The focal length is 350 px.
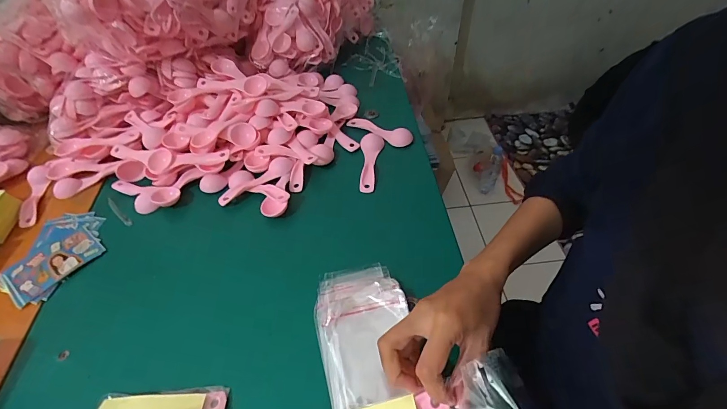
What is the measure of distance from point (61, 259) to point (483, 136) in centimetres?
154.0

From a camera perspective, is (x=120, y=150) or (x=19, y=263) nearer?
(x=19, y=263)

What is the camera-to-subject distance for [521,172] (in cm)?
147.3

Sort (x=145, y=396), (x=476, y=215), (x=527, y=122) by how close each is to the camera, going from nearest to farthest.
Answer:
(x=145, y=396)
(x=476, y=215)
(x=527, y=122)

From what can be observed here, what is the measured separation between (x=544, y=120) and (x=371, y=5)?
1262 millimetres

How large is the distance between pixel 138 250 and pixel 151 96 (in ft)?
0.894

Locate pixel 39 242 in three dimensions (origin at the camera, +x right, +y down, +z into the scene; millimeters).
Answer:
(-412, 49, 440)

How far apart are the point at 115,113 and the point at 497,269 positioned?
0.619m

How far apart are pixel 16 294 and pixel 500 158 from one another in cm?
133.8

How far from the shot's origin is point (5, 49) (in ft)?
1.648

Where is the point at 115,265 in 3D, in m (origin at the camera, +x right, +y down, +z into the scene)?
(-0.299, 0.073, 0.417)

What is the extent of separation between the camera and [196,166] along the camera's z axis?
1.577ft

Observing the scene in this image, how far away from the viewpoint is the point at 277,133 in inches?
20.03

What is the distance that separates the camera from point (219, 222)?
1.479ft

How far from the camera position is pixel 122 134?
1.705 ft

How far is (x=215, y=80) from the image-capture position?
0.537 meters

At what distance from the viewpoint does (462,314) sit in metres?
0.270

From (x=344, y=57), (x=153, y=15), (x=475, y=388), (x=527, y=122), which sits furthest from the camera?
(x=527, y=122)

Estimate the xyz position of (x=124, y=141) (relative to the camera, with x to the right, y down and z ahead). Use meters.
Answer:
(-0.356, -0.095, 0.516)

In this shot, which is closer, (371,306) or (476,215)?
(371,306)

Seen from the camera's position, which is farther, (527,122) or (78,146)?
(527,122)

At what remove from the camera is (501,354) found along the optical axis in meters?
0.258

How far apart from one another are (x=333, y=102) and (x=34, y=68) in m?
0.457
